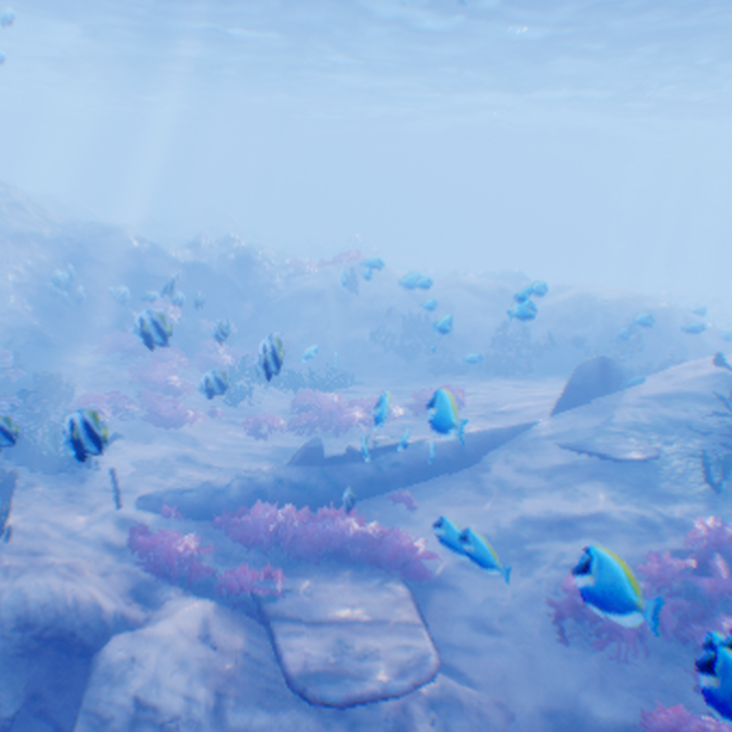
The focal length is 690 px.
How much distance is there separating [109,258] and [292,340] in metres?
7.04

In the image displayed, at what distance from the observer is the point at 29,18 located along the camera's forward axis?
1237 inches

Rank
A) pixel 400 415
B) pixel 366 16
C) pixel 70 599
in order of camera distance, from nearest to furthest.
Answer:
1. pixel 70 599
2. pixel 400 415
3. pixel 366 16

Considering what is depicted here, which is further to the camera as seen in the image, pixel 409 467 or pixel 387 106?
pixel 387 106

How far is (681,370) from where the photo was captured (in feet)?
53.8

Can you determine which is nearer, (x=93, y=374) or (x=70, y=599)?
(x=70, y=599)

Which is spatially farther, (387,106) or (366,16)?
(387,106)

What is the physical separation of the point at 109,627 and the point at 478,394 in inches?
482

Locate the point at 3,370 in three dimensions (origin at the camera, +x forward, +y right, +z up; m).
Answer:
(17.27, -9.68, -0.13)

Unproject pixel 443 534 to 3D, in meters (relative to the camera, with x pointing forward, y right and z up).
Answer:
(6.93, 0.73, -1.70)

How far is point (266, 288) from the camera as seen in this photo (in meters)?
27.0

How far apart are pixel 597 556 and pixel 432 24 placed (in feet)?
98.9

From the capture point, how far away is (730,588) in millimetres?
9631

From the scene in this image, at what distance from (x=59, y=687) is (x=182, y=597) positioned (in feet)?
6.70

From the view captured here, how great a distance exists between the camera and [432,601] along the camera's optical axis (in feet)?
35.0

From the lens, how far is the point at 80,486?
1347cm

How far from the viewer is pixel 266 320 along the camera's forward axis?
25974mm

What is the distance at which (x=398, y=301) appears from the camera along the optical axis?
84.6 ft

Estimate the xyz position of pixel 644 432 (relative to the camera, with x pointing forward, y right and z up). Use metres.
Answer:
(14.00, 5.20, -1.35)

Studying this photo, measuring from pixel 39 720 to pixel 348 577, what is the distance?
485 cm

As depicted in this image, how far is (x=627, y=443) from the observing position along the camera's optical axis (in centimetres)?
1354

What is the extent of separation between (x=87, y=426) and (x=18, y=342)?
51.3 feet

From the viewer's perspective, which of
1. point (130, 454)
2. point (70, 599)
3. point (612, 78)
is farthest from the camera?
point (612, 78)
